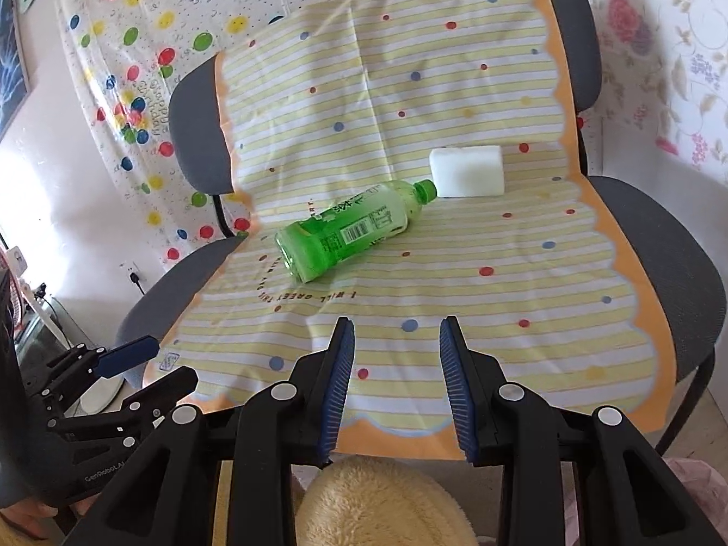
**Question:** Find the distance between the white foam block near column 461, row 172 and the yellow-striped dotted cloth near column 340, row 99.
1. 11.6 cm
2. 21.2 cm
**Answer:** 2

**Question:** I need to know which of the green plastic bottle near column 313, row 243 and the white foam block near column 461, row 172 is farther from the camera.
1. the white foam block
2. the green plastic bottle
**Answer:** 1

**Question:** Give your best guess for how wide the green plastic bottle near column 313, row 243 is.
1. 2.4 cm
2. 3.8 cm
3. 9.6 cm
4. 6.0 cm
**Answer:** 4

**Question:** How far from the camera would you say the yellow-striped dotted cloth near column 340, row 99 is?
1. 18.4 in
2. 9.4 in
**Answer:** 1

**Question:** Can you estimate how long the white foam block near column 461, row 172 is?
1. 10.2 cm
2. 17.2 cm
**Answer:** 1

